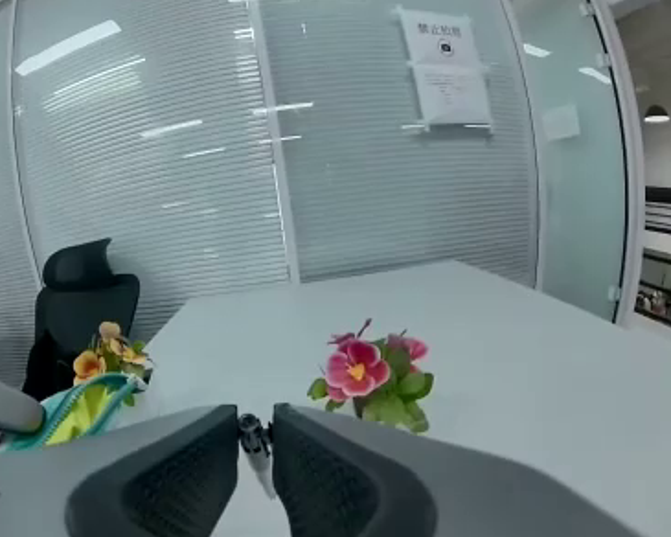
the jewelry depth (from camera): No jewelry visible
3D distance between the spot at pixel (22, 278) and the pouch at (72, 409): 128.4 cm
